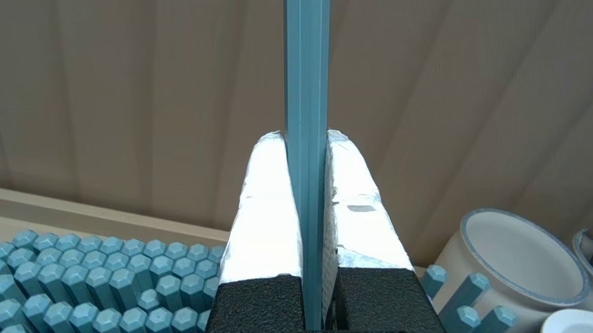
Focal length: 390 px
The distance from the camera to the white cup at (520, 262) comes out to 0.383 meters.
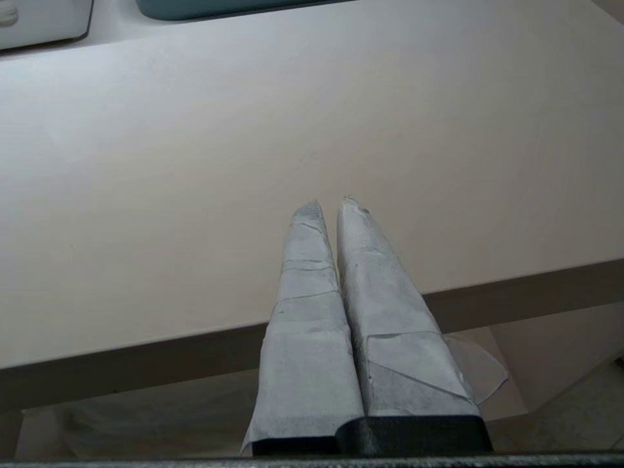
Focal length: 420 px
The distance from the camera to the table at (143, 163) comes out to 0.277 meters.
